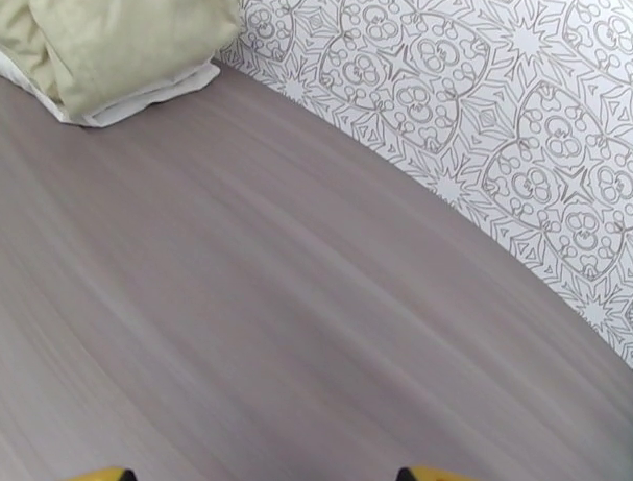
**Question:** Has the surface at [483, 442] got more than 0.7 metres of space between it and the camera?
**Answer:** no

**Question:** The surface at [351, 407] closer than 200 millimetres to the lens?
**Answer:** no

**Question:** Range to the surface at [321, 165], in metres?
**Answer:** The surface at [321, 165] sits about 0.463 metres away.

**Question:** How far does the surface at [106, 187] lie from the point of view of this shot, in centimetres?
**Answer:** The depth is 34.4 centimetres.

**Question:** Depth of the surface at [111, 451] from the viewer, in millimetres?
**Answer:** 202 millimetres or so.

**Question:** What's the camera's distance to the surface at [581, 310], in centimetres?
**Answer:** Around 46.2 centimetres.

